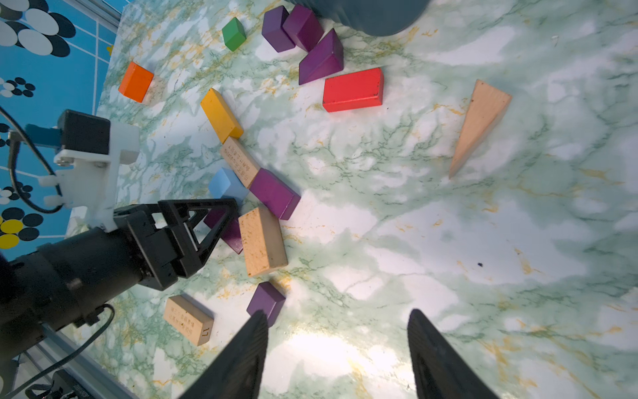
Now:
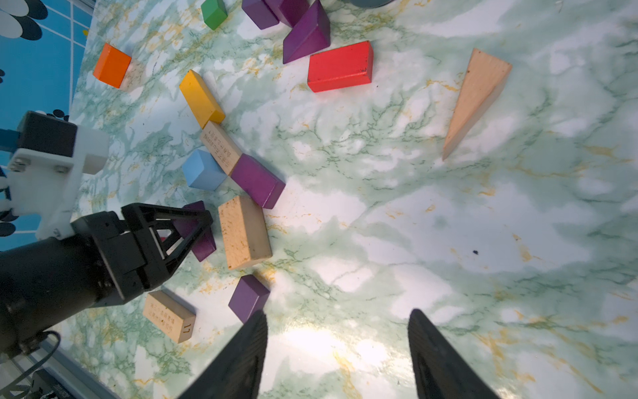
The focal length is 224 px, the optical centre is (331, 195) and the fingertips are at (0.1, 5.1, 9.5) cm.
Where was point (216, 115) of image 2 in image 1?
[235, 131]
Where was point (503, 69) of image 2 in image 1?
[503, 99]
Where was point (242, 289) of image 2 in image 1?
[259, 295]
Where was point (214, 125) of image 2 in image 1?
[234, 140]
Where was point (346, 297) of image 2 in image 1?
[358, 304]
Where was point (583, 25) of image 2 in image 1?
[577, 58]
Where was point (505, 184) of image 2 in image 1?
[507, 202]
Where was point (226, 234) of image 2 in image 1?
[246, 243]
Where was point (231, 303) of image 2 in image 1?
[249, 308]
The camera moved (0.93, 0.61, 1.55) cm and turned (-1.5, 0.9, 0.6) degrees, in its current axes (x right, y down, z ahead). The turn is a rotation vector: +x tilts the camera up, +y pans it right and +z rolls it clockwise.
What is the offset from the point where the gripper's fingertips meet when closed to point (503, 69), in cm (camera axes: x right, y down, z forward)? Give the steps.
Same point in image 1: (503, 99)
Lens distortion: small
Without the rotation = (503, 99) rotated by (1.5, -0.9, -0.6) degrees = (498, 91)
Shift in y = 91 - 69 = 22 px
Pixels from centre = 91 - 195 = -104 px
Depth = (focal length * move down - pixels from centre * move ahead) / shift = (224 * 0.61 - (-104) * 1.55) / 22 = (136.64 - (-161.2)) / 22 = 297.84 / 22 = 13.5 cm
Right of the camera: about 10.4 cm
Down from the camera: about -7.1 cm
Offset = (right, down, depth) - fingertips = (10.4, -7.1, 13.5) - (0.1, 5.1, 9.5) = (10.3, -12.2, 4.0) cm
Between the fingers? no
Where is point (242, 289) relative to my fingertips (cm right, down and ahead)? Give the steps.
Same point in image 1: (259, 295)
Lens distortion: small
Without the rotation = (259, 295) rotated by (1.5, -0.9, -0.6) degrees = (257, 289)
Shift in x = 257 - 242 = 15 px
Pixels from centre = 257 - 331 = -74 px
Depth = (focal length * move right - pixels from centre * move ahead) / shift = (224 * 0.93 - (-74) * 1.55) / 15 = (208.32 - (-114.7)) / 15 = 323.02 / 15 = 21.5 cm
Right of the camera: about -8.6 cm
Down from the camera: about 8.5 cm
Offset = (right, down, depth) - fingertips = (-8.6, 8.5, 21.5) - (0.1, 5.1, 9.5) = (-8.7, 3.4, 12.0) cm
Between the fingers? no
